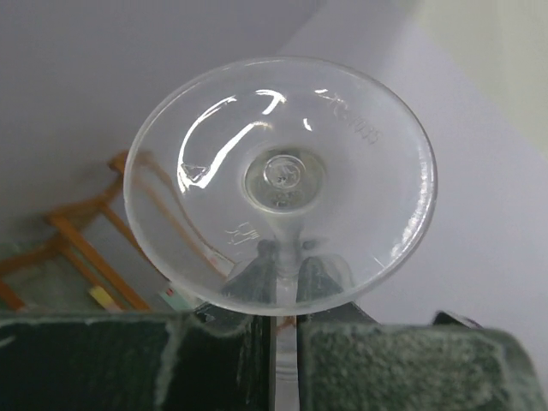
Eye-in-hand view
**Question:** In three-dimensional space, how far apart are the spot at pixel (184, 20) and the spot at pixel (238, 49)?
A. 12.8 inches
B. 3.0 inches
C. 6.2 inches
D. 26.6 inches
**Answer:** C

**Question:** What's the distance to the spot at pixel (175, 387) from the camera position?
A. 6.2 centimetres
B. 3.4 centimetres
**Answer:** B

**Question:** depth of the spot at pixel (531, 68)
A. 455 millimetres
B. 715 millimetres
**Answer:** B

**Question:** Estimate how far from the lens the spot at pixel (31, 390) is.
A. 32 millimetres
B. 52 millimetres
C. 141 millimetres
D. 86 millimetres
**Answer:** A

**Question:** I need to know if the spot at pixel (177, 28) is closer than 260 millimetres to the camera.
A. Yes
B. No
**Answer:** B

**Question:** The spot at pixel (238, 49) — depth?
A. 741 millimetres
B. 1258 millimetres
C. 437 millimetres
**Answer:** A

